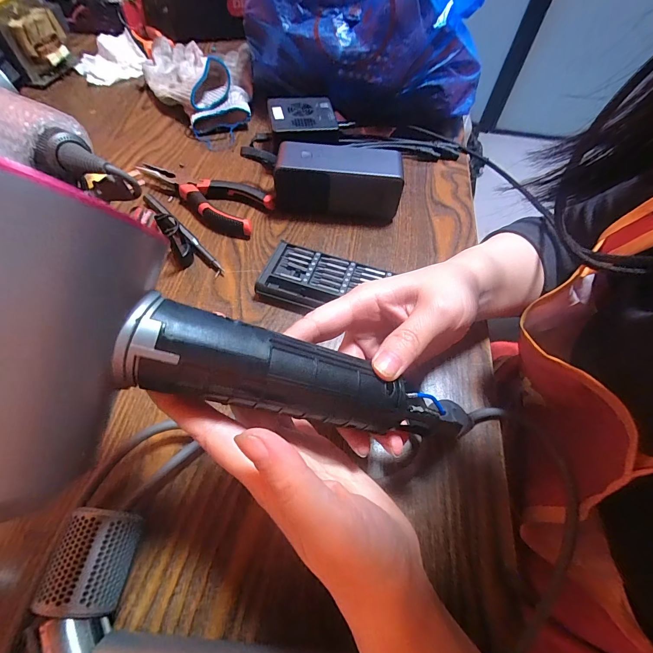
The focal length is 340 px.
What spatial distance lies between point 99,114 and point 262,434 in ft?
1.76

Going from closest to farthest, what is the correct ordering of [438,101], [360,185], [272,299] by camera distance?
[272,299] < [360,185] < [438,101]

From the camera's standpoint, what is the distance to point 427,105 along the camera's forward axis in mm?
429

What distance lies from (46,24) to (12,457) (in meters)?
0.64

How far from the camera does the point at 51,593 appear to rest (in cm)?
16.4

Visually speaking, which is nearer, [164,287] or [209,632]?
[209,632]

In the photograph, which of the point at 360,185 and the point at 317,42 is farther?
the point at 317,42

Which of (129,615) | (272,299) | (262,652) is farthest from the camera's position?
(272,299)

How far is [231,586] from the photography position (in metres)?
0.20

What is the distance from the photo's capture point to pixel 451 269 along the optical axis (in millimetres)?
212

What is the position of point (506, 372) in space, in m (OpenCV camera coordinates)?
(0.227, 0.058, 0.435)

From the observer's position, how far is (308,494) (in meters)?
0.12

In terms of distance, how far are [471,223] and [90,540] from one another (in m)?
0.42

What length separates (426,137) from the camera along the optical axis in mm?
452

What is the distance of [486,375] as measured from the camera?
11.24 inches

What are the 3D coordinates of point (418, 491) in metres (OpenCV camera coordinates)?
(0.063, 0.112, 0.234)

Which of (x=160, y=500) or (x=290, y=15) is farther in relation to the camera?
(x=290, y=15)

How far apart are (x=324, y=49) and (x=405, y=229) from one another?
0.23m

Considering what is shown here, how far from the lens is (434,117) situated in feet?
1.46

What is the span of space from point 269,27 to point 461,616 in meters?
0.57

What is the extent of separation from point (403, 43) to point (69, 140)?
0.35 metres

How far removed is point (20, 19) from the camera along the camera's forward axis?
1.412 ft

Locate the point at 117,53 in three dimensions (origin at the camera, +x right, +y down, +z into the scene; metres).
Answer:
(-0.320, -0.416, 0.525)
